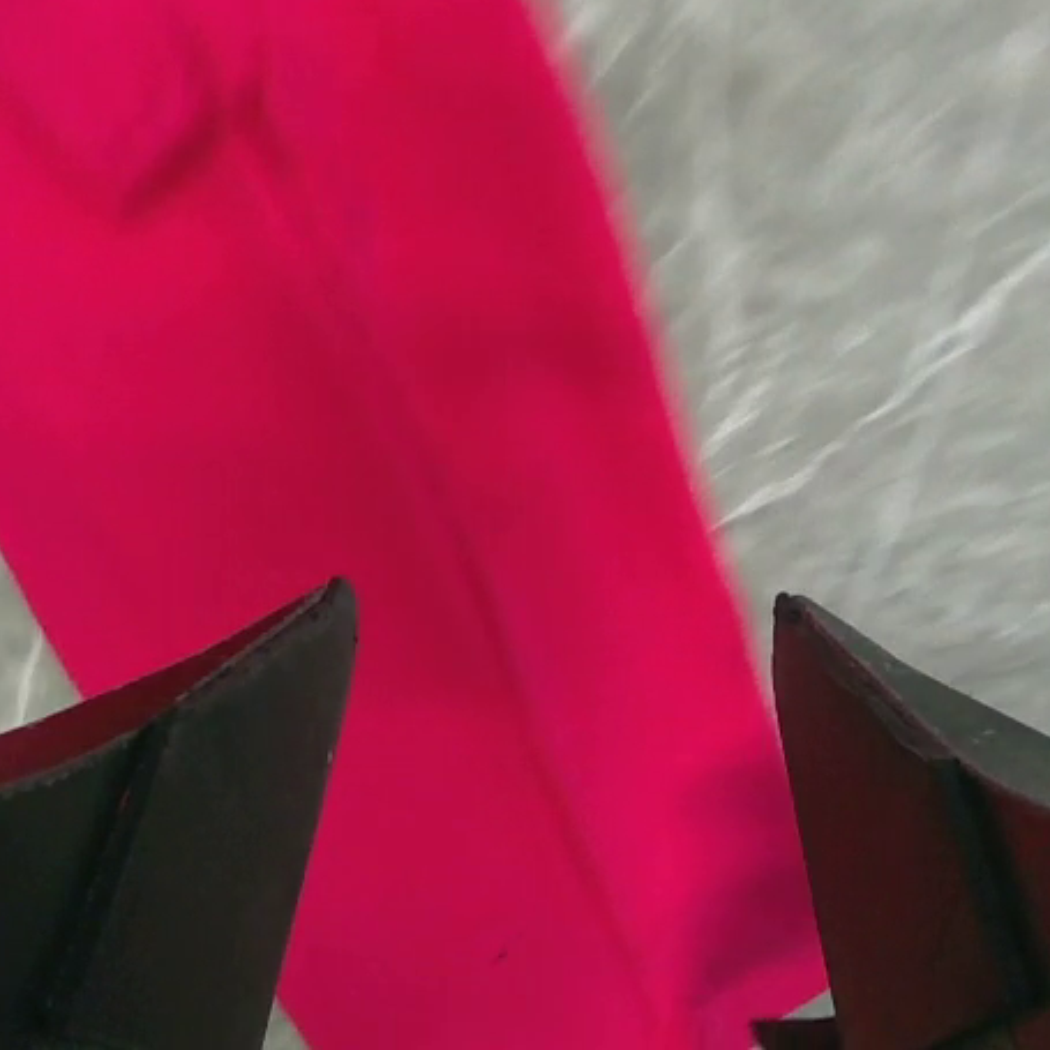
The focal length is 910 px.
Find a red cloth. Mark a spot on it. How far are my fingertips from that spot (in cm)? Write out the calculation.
Where the fingertips would meet: pixel (560, 609), depth ≈ 14.9 cm
Red cloth: pixel (248, 301), depth ≈ 25.2 cm
Ahead = object depth - fingertip depth = 25.2 - 14.9 = 10.3 cm
Right of the fingertips ≈ -9.2 cm
Down from the fingertips ≈ -7.4 cm
Straight-line distance = sqrt(ahead^2 + right^2 + down^2) = sqrt(10.3^2 + (-9.2)^2 + (-7.4)^2) = 15.7 cm
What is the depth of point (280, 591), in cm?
27.3
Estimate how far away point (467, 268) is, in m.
0.28
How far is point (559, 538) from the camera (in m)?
0.32
